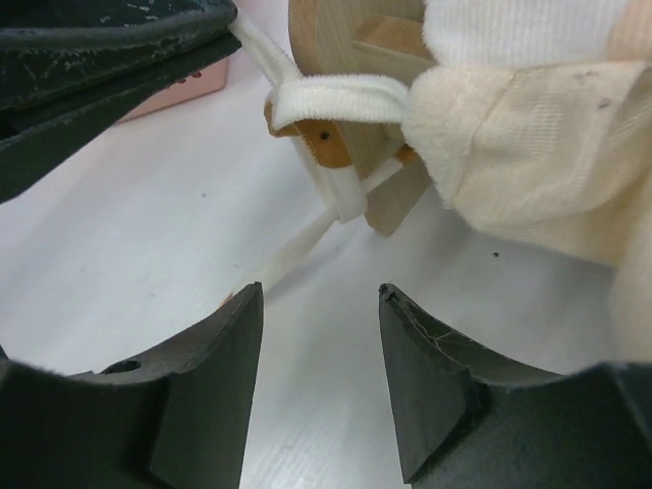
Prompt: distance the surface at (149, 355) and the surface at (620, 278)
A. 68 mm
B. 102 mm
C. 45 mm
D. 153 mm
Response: B.

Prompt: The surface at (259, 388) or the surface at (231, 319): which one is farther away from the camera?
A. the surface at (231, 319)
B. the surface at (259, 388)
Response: B.

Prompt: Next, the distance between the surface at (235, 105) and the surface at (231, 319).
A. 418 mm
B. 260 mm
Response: B.

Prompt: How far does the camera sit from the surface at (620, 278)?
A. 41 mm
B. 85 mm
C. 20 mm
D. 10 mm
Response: B.

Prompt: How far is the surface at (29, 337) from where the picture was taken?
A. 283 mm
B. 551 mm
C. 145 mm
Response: A.

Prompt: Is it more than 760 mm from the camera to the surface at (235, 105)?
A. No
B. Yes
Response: A.

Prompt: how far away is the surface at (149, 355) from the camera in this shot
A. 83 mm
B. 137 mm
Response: A.

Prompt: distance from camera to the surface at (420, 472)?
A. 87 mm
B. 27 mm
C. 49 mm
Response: A.

